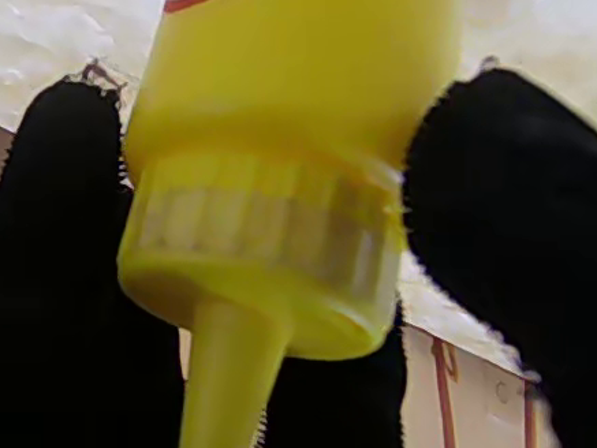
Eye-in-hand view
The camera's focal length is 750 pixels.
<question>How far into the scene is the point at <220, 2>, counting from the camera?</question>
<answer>The depth at the point at <220, 2> is 94mm.</answer>
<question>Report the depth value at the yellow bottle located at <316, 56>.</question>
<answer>The camera sees the yellow bottle located at <316, 56> at a depth of 89mm.</answer>
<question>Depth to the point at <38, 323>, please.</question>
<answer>From where the picture was taken, the point at <38, 323> is about 85mm away.</answer>
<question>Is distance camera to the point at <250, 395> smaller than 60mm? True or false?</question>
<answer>False</answer>
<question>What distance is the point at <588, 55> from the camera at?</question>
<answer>Judging by eye, the point at <588, 55> is 251mm from the camera.</answer>
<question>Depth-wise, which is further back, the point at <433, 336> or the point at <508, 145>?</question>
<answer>For the point at <433, 336> versus the point at <508, 145>, the deeper object is the point at <433, 336>.</answer>
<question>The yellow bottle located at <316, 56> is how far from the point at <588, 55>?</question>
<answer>The actual distance between the point at <588, 55> and the yellow bottle located at <316, 56> is close to 186mm.</answer>
